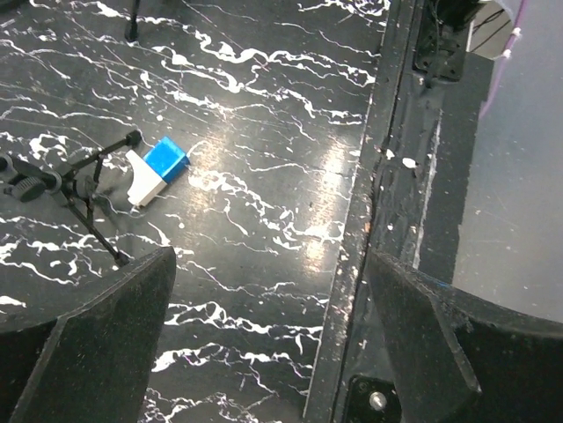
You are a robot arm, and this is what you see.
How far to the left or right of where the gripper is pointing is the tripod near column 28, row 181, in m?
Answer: left: 0.180 m
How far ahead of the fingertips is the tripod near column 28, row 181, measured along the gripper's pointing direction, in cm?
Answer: approx. 9.7 cm
